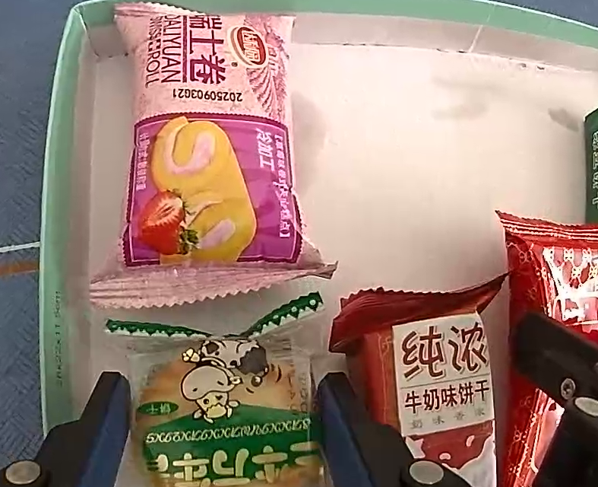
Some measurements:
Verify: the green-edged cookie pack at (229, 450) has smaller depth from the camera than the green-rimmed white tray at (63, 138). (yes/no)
Yes
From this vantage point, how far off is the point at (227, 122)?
11.9 centimetres
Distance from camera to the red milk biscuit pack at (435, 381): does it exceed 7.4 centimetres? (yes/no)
Yes
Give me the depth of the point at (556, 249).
13.1 centimetres
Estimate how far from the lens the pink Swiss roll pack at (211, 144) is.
11.6 centimetres
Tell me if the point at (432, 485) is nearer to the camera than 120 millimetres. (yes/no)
Yes
